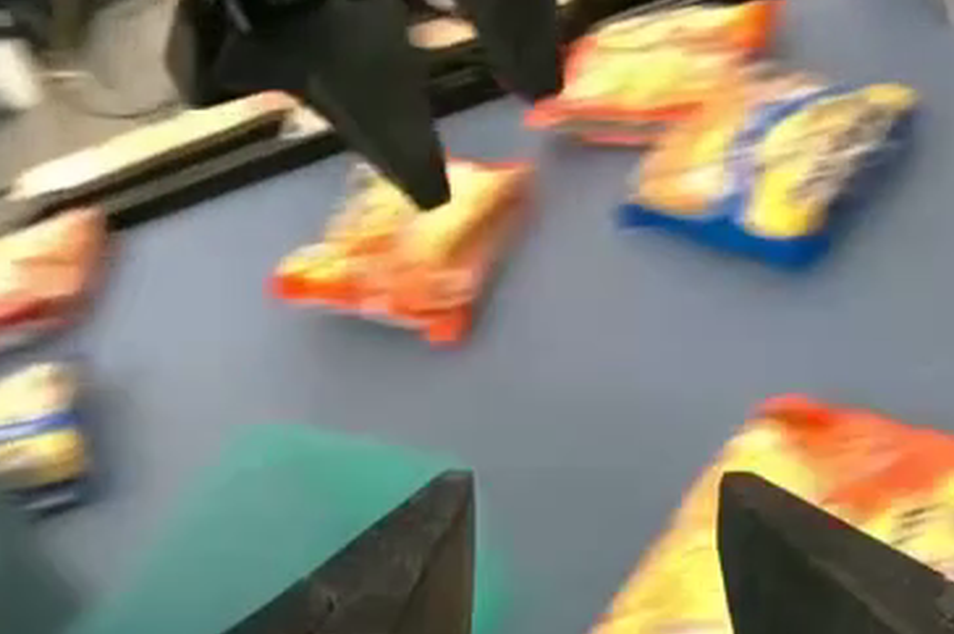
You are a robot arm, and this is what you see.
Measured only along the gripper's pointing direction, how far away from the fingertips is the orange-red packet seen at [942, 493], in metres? 0.152 m
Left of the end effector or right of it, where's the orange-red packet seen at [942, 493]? Right
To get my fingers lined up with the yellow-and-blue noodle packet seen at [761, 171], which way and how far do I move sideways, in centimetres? Right 10.6 cm
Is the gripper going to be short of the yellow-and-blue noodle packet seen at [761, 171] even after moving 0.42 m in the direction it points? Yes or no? No
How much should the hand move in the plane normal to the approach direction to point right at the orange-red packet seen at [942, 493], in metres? Right 0.129 m, down 0.083 m
